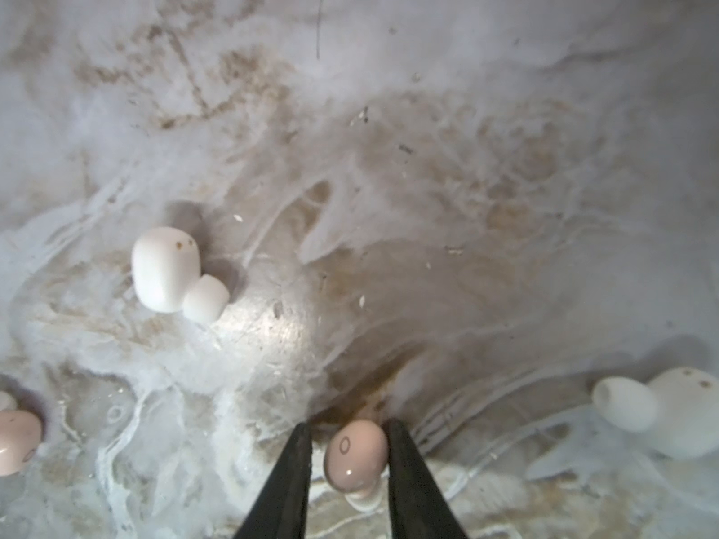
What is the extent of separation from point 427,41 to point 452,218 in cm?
3.8

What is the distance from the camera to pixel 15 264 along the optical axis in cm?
9.2

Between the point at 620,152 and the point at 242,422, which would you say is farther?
the point at 242,422

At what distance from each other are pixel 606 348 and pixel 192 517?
153 mm

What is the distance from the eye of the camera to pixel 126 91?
7.5 cm

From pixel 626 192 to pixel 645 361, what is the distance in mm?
43

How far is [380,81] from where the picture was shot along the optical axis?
0.070 meters

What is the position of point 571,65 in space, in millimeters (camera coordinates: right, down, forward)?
(46, -41, 66)

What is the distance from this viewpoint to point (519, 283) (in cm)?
8.0

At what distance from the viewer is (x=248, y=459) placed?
0.105 m

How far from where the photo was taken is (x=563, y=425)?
0.090m

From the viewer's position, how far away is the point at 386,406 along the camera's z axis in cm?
9.4

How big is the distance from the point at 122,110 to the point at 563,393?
0.140 metres

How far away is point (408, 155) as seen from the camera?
7.4cm

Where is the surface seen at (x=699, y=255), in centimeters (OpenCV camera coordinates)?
(8.1, -0.3, 7.4)

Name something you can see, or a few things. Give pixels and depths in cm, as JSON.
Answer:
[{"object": "table", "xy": [438, 187], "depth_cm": 7.5}, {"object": "pink earbud", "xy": [357, 455], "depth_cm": 8.6}, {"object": "white earbud", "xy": [690, 410], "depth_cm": 7.3}]

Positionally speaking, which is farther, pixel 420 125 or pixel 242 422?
pixel 242 422
